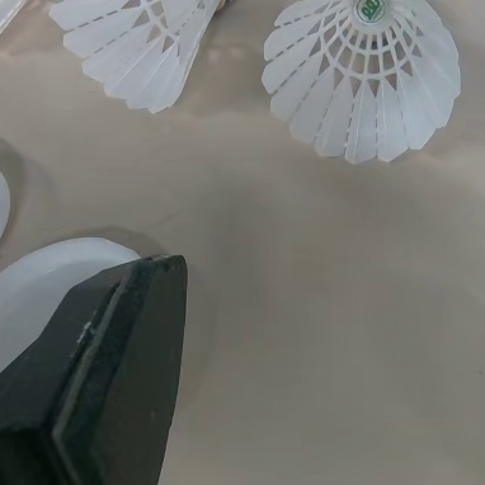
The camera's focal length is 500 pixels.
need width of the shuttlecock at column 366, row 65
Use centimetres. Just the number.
6.1
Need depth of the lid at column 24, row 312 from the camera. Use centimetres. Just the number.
13.6
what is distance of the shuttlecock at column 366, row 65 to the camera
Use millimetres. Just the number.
162
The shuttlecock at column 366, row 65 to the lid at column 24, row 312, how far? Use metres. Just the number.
0.127
